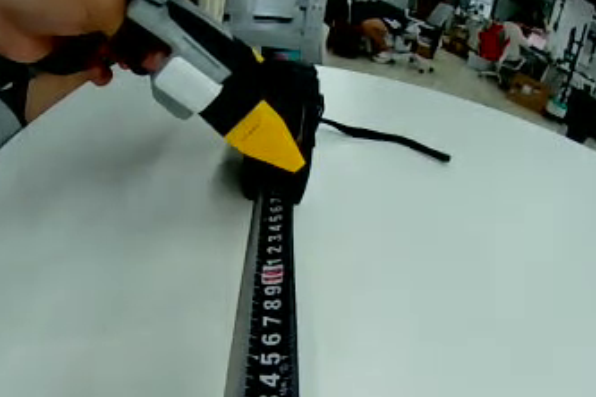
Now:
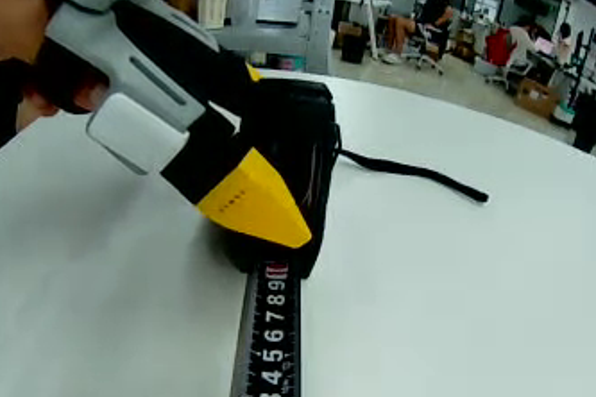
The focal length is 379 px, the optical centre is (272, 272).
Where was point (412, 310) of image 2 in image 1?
[381, 228]
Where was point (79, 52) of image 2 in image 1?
[151, 30]
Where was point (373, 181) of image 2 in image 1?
[355, 147]
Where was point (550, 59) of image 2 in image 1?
[543, 55]
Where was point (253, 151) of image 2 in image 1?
[263, 101]
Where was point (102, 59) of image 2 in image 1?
[167, 35]
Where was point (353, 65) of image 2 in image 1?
[347, 59]
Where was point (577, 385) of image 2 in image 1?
[526, 294]
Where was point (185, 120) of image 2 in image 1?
[220, 77]
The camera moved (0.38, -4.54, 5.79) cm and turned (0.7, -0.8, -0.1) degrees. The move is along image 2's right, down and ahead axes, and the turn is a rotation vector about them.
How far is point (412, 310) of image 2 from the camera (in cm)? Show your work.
In image 1: (381, 228)
Lens distortion: too large to triangulate
Depth by eye ≈ 18.5 cm
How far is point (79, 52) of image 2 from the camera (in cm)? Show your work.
In image 1: (151, 30)
Lens distortion: too large to triangulate
Depth by eye ≈ 9.2 cm
